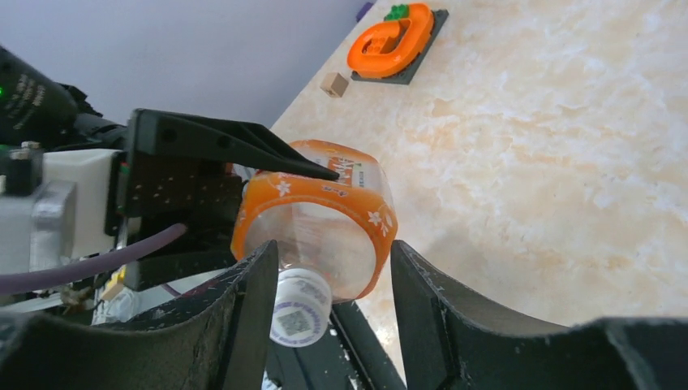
camera frame (x right, y down, z forward): where is the squat orange tea bottle relative to the fingertip point, in centimetres?
=> (-0.5, -0.8, 4.4)
